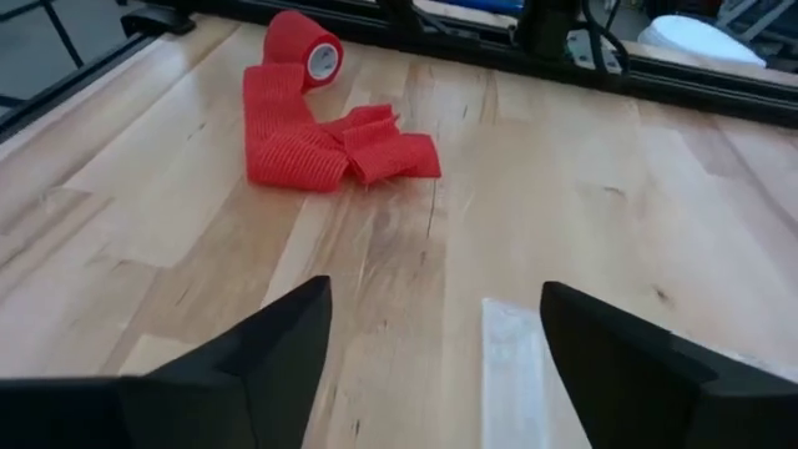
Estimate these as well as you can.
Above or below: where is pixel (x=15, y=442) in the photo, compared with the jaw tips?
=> below
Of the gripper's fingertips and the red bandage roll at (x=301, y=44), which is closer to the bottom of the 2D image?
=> the gripper's fingertips
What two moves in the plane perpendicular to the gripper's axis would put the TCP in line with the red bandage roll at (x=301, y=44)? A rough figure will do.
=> left 9 cm / up 8 cm
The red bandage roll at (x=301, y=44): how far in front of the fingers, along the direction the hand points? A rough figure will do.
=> 24 cm
